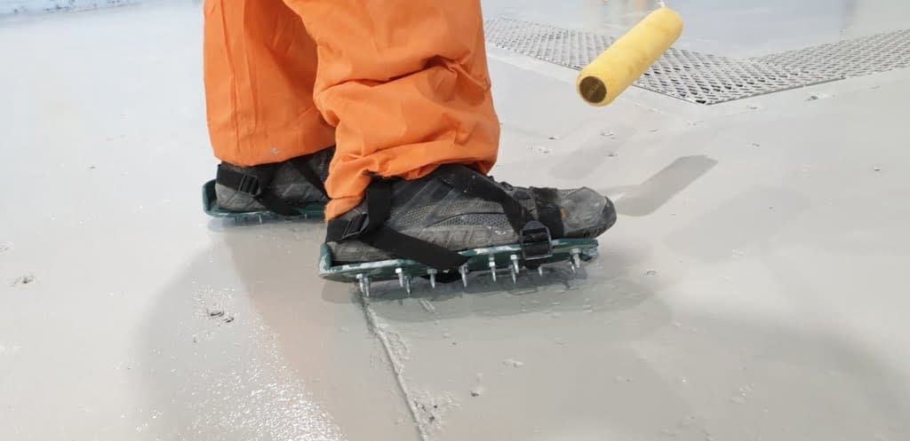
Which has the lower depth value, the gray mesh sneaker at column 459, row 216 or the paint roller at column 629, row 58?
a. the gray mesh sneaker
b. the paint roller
a. the gray mesh sneaker
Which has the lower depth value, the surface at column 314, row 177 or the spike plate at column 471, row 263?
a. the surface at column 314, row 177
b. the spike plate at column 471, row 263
b. the spike plate at column 471, row 263
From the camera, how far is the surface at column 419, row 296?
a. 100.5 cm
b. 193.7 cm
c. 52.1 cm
a. 100.5 cm
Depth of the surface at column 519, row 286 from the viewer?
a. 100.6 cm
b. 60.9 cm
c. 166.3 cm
a. 100.6 cm
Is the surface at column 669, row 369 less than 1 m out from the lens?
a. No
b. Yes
b. Yes
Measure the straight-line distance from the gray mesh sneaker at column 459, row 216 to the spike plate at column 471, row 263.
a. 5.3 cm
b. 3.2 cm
a. 5.3 cm
